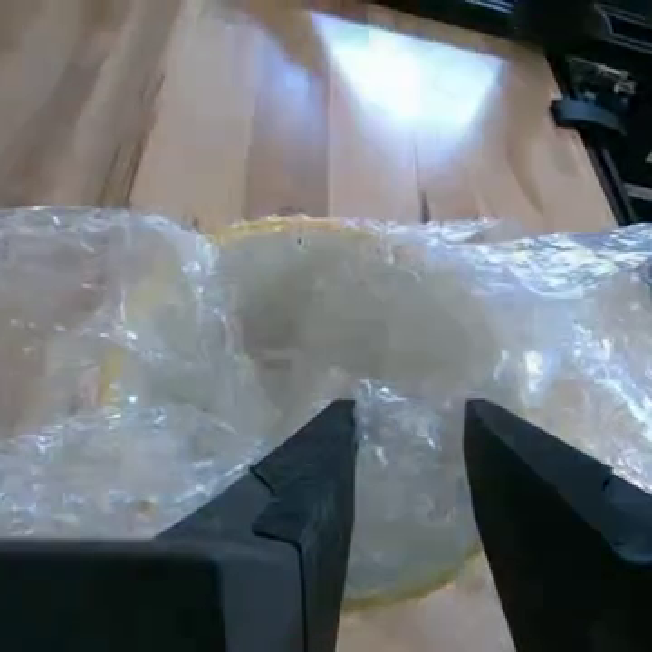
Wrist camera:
I need to line up with the bubble wrap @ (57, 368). How far sideways? Round it.
left 11 cm
What forward distance along the approach axis separates the fingertips from the bubble wrap? Round it.
9 cm
